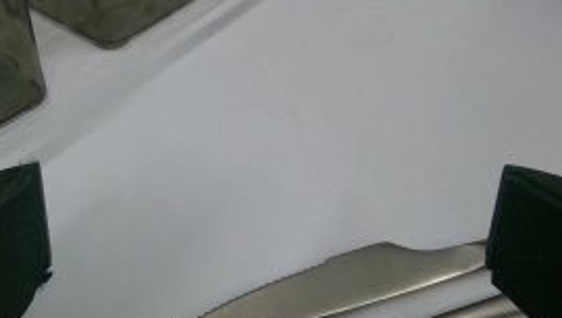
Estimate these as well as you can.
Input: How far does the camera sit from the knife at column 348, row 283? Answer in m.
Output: 0.170 m
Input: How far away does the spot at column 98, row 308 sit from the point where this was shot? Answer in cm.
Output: 14.7 cm
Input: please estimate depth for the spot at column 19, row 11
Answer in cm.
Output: 16.8 cm
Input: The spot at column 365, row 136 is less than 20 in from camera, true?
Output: Yes
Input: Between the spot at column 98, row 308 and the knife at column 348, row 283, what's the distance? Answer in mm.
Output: 89 mm
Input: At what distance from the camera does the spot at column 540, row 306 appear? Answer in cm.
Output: 8.4 cm
